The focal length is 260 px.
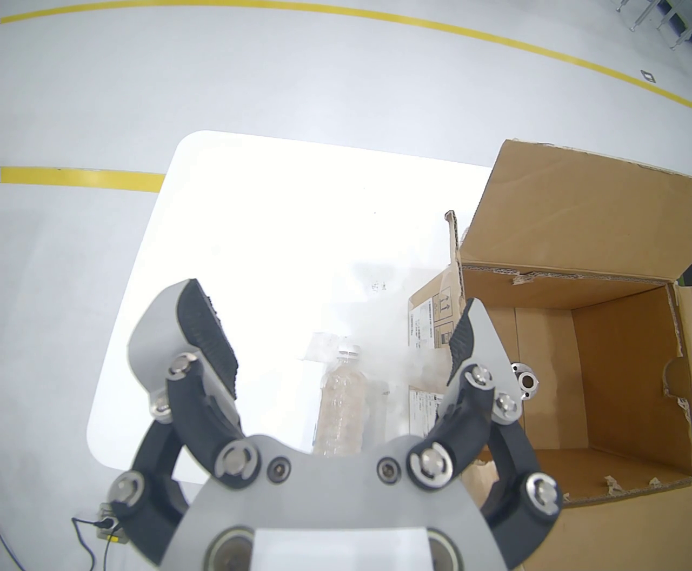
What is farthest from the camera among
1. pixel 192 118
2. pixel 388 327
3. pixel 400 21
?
pixel 400 21

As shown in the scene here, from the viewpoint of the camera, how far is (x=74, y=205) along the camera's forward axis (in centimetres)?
110.5

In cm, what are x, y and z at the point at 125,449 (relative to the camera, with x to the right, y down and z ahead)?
(-30.5, 23.1, 34.8)

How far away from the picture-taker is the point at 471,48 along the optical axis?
1.49 m

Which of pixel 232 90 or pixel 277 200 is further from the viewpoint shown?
pixel 232 90

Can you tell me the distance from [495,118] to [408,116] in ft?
1.62

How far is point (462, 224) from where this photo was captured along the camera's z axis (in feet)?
1.54

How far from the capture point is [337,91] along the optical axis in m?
1.34

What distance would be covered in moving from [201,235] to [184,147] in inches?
7.93

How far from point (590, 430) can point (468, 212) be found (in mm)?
411

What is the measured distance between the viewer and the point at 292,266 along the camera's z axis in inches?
17.01

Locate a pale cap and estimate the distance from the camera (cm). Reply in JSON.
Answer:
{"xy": [349, 351], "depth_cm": 39.4}

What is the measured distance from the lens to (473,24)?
5.117 ft

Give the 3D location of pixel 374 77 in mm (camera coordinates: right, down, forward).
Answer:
(208, -1167, 1381)

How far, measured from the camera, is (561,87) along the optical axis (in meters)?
1.46

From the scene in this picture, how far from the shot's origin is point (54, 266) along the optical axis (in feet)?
3.38

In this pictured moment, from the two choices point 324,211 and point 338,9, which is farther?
point 338,9

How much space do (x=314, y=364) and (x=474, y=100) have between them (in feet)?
5.66
